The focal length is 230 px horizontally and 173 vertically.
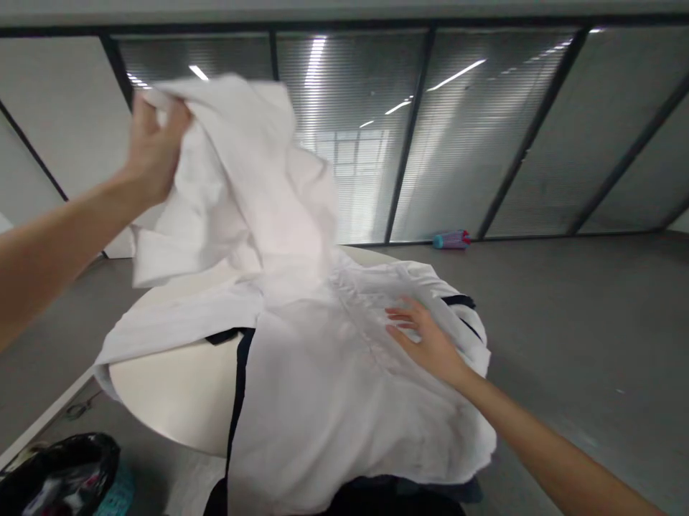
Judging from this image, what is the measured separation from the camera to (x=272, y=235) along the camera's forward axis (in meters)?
0.245

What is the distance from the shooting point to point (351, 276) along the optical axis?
63.7cm

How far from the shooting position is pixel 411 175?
278.6 cm

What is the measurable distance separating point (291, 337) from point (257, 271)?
0.714 feet

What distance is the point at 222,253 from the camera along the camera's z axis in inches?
7.39

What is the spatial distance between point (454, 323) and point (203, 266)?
477mm

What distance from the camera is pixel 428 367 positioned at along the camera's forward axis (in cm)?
33.2

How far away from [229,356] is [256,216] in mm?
361

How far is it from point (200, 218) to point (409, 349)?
34.9cm

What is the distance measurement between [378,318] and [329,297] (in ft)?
0.407

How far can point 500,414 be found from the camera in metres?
0.291

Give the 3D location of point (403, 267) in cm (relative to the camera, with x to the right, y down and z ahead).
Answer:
(16.4, 3.8, 71.0)

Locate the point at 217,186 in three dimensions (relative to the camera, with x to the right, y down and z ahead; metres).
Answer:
(-0.116, -0.087, 0.190)

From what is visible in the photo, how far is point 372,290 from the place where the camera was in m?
0.587

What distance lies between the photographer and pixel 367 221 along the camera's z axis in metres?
6.927

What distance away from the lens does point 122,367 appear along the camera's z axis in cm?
32.8

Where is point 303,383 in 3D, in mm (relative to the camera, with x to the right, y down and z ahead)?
(-62, 245, 328)
